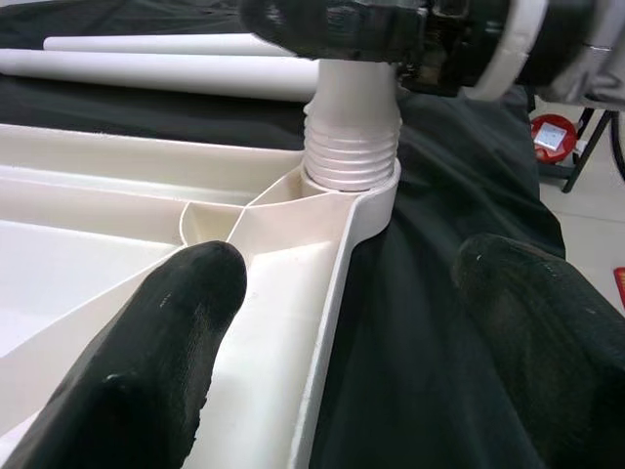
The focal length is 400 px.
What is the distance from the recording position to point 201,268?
8.1 cm

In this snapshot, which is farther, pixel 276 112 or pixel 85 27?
pixel 85 27

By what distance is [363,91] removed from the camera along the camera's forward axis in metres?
0.169

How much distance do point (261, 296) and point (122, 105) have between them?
0.764ft

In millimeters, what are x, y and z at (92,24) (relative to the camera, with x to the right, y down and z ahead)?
(-251, -232, 434)

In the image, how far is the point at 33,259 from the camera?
7.59 inches

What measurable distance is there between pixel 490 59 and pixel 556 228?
0.440 ft

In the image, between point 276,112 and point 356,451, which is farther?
point 276,112

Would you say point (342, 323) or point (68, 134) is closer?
point (342, 323)

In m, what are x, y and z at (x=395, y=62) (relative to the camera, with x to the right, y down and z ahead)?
(0.030, -0.067, 0.154)

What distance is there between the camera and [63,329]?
13.8cm

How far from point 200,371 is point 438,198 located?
202 millimetres

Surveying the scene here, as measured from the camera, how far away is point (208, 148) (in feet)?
0.710

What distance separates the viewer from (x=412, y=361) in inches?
6.45

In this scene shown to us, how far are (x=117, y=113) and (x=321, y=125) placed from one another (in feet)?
0.657

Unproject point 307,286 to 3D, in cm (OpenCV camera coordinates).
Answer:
(-0.5, 2.3, 17.2)

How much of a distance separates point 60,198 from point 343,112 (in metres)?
0.148

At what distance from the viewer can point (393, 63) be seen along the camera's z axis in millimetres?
153

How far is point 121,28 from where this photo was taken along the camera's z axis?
0.434m

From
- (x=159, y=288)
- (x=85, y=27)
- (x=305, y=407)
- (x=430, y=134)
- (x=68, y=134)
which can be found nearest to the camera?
(x=159, y=288)

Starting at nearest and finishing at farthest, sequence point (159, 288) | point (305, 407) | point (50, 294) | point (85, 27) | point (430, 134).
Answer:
point (159, 288) → point (305, 407) → point (50, 294) → point (430, 134) → point (85, 27)

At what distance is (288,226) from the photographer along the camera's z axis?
0.622 ft

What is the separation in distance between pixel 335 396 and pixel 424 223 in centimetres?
11.6
